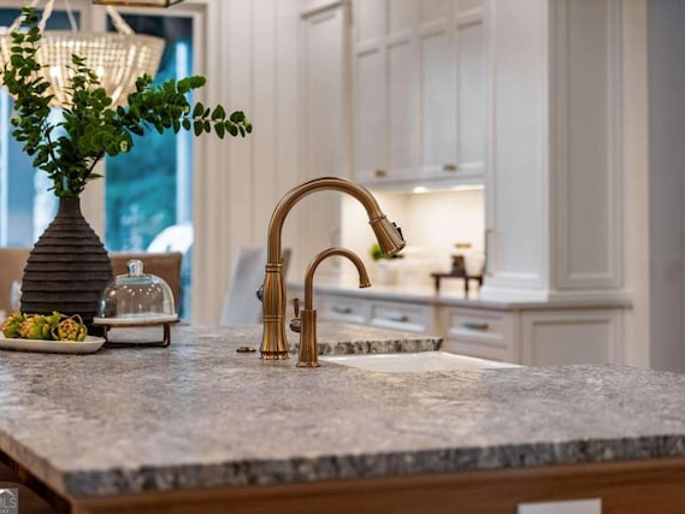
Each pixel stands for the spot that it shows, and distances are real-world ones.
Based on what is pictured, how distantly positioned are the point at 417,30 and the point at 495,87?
32.0 inches

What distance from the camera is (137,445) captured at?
139cm

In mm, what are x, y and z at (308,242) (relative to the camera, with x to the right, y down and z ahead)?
(-196, -84, 6916)

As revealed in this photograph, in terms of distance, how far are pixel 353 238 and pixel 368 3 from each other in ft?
4.22

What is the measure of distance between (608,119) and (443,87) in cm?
97

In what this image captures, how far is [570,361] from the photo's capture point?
487cm

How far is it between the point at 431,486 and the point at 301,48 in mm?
5831

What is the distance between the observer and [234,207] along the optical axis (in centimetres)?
704

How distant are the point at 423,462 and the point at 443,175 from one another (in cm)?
432

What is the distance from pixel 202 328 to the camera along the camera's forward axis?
333 cm

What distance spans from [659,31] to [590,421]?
3548 mm

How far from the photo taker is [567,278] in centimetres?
488

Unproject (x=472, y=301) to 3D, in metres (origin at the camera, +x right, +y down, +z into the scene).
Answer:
(0.54, 0.19, 5.00)

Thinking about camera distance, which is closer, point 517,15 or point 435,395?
point 435,395

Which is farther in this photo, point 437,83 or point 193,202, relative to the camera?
point 193,202

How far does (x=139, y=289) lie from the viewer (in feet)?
8.93

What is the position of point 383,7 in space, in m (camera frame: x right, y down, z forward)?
(0.21, -1.29, 6.17)

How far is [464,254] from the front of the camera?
18.9 ft

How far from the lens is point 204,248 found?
701 centimetres

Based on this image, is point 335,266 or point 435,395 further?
point 335,266

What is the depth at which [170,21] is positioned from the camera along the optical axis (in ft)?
23.0

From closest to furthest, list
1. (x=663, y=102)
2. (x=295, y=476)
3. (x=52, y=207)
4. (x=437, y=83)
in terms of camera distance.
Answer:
(x=295, y=476)
(x=663, y=102)
(x=437, y=83)
(x=52, y=207)

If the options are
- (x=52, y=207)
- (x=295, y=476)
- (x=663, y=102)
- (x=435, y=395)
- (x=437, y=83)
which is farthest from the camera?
(x=52, y=207)
